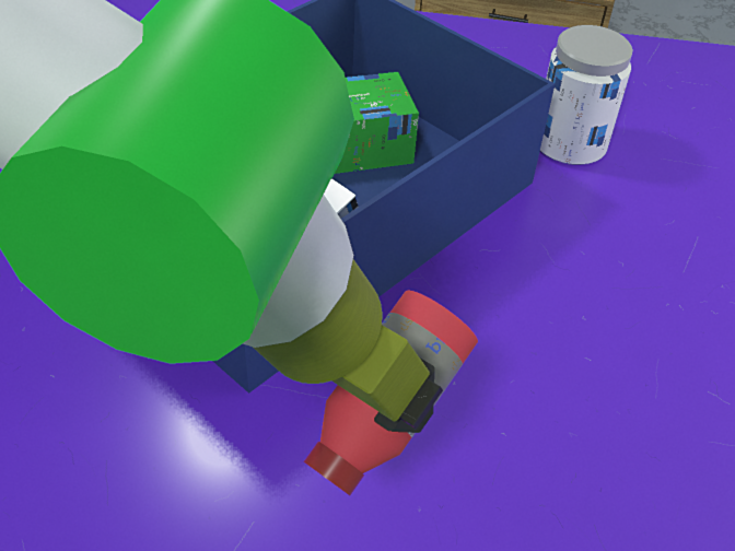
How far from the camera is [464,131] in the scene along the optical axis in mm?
929

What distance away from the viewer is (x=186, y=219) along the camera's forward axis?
0.775 feet

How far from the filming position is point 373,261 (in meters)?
0.740

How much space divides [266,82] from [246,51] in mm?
12

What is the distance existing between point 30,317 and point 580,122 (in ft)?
1.799

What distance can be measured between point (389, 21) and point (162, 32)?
2.250ft

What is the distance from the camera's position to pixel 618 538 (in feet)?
2.064

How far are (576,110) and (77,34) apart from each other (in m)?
0.680

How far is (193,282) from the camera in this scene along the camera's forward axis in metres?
0.254

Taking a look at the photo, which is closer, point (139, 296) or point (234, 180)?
point (234, 180)

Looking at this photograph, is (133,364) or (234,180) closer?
(234,180)

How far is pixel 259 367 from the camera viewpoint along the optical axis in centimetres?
69.6

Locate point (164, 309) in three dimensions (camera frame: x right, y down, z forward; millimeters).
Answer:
(-61, 10, 267)

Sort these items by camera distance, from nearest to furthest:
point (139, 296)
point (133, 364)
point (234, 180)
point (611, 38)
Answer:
1. point (234, 180)
2. point (139, 296)
3. point (133, 364)
4. point (611, 38)

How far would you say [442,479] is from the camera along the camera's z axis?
0.657 m

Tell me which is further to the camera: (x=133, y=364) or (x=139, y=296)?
(x=133, y=364)

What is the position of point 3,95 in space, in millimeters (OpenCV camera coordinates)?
(-108, -53, 264)

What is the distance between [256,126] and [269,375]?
0.475 meters

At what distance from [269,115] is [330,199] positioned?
0.465 metres

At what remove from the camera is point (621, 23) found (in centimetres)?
275.3

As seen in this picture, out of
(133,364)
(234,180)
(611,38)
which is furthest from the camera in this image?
(611,38)

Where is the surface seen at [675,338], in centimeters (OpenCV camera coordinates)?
(26.8, 5.5, 76.3)

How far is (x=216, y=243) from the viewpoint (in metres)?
0.240
